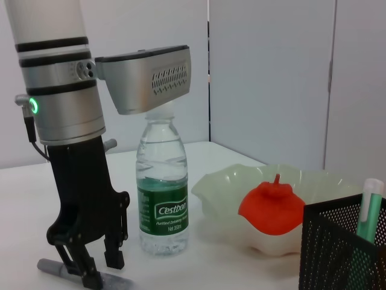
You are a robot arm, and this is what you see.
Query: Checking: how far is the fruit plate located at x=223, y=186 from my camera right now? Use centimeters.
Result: 53.5 cm.
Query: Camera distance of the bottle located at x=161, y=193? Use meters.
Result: 0.402 m.
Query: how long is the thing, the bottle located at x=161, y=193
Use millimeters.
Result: 159 mm.
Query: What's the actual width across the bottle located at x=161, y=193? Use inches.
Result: 2.2 in.
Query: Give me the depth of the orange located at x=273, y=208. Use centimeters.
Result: 42.8 cm.
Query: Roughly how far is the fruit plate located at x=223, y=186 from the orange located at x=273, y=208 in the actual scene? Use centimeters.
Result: 11.9 cm.
